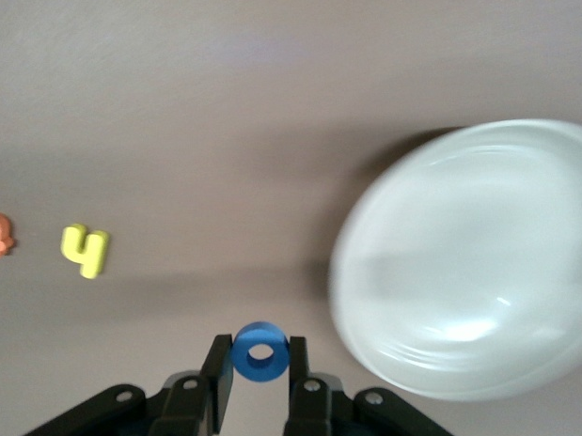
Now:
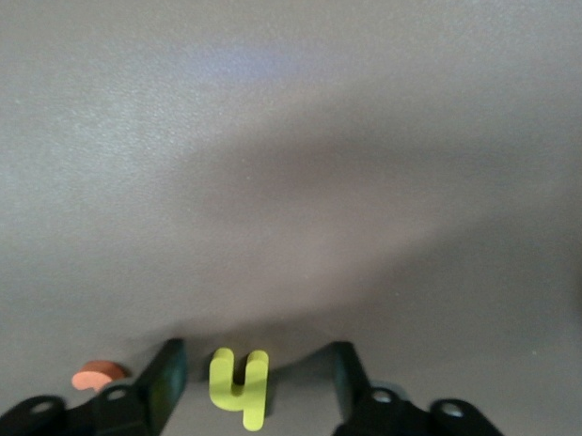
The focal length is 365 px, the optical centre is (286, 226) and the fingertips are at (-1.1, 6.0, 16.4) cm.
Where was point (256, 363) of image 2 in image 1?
[97, 237]
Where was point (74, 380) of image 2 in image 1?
out of view
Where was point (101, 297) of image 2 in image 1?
[1, 170]
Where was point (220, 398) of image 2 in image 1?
[67, 252]
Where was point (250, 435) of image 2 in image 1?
[84, 281]
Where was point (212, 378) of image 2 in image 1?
[64, 238]
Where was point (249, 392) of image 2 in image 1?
[89, 254]
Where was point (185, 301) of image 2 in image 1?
[57, 187]
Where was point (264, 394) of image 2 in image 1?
[100, 259]
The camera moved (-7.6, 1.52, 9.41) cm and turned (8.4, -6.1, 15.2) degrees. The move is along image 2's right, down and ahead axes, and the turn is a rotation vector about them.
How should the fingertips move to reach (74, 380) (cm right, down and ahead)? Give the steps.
Match in image 1: out of view, so can't triangulate
Estimated depth ≈ 14.5 cm
Right of the camera = (x - centre x) * depth / focal length = (74 - 286) * 14.5 / 365 = -8.4 cm
Down from the camera = (y - centre y) * depth / focal length = (380 - 226) * 14.5 / 365 = 6.1 cm
From the fingertips = (right, down, depth) - fingertips = (-8.4, 6.1, 14.5) - (-1.1, 6.0, 16.4) = (-7.3, 0.1, -1.9) cm
Between the fingers? no
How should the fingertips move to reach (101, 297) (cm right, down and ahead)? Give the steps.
Match in image 1: (1, 170)
Lens distortion: small
With the camera's turn undone = (1, 170) rotated by (-8.4, 6.1, -15.2) degrees = (60, 292)
Parallax in x = 60 - 101 = -41 px
Pixels from centre = 60 - 286 = -226 px
Depth = (focal length * move right - pixels from centre * move ahead) / parallax = (365 * (-7.6) - (-226) * 9.41) / (-41) = (-2774 - (-2126.66)) / (-41) = -647.34 / (-41) = 15.8 cm
Right of the camera = (x - centre x) * depth / focal length = (101 - 286) * 15.8 / 365 = -8.0 cm
Down from the camera = (y - centre y) * depth / focal length = (297 - 226) * 15.8 / 365 = 3.1 cm
From the fingertips = (right, down, depth) - fingertips = (-8.0, 3.1, 15.8) - (-1.1, 6.0, 16.4) = (-6.9, -2.9, -0.6) cm
Between the fingers? no
